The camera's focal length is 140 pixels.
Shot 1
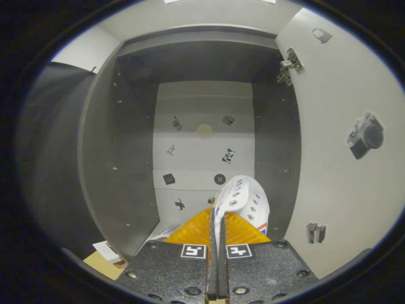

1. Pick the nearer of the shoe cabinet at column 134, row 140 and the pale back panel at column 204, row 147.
The shoe cabinet.
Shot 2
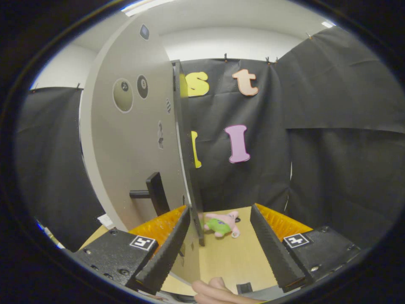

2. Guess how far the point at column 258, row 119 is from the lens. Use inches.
36.4in.
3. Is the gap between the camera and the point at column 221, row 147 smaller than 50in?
Yes.
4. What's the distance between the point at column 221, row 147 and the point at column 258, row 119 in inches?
14.4in.
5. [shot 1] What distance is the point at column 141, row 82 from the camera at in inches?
11.6in.
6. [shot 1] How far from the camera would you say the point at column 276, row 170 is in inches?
10.3in.
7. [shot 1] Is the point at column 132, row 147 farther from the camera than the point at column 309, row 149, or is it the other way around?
The point at column 132, row 147.
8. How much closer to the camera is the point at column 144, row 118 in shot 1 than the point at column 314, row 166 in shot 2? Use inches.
12.3in.
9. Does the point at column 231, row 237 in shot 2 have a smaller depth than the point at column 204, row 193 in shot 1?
No.
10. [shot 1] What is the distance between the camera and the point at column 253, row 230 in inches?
3.5in.
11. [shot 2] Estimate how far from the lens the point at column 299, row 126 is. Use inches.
28.8in.
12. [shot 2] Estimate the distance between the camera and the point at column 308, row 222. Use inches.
25.9in.
